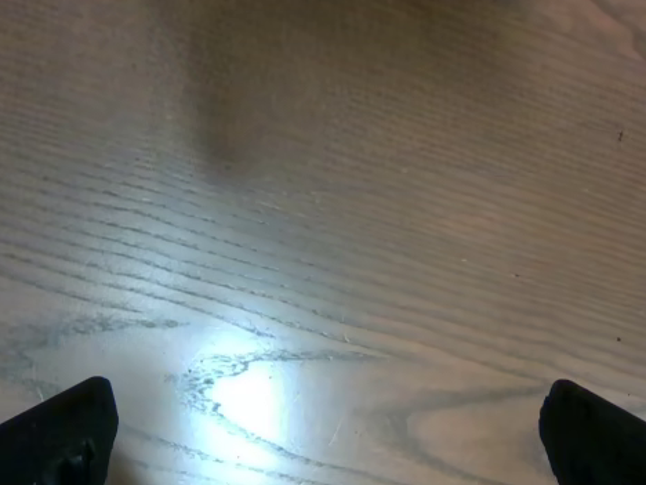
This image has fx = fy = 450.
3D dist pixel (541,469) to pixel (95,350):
276 mm
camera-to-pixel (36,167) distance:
191 mm
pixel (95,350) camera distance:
216 mm
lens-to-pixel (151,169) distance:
200 mm
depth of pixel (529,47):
214 mm
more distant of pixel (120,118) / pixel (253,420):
pixel (253,420)
